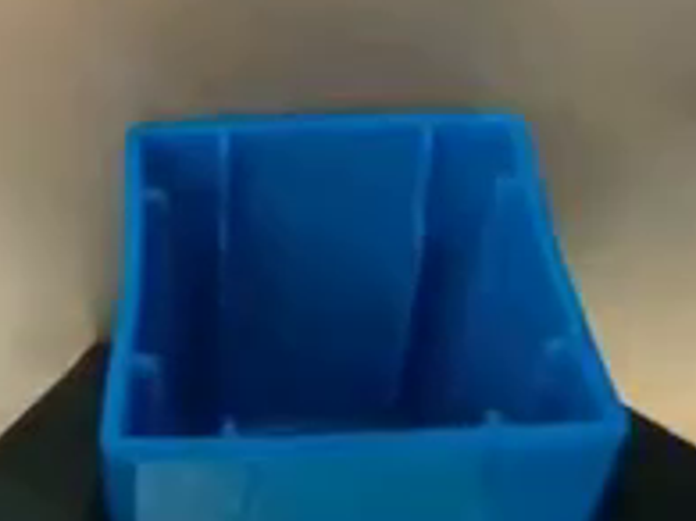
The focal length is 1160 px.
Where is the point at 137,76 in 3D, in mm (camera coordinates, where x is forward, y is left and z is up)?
(85, 16, 14)

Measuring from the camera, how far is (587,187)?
0.105m

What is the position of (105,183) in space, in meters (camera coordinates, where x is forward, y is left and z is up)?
(0.092, 0.020, 0.006)

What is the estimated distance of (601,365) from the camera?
77 mm

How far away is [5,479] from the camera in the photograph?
0.074 meters

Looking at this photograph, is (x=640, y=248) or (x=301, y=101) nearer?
(x=301, y=101)

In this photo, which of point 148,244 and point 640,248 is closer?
point 148,244

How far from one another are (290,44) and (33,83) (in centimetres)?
1.9

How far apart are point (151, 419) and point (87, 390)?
0.012 meters

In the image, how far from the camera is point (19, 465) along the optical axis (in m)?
0.076

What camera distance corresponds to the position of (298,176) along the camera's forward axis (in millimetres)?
90

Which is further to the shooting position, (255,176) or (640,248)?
(640,248)

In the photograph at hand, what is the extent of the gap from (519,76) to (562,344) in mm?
25

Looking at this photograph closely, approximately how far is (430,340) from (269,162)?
0.023 meters

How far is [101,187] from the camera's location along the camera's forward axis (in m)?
0.092

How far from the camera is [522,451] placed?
0.241 ft

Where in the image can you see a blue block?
(358,408)

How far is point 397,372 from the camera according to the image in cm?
10.7
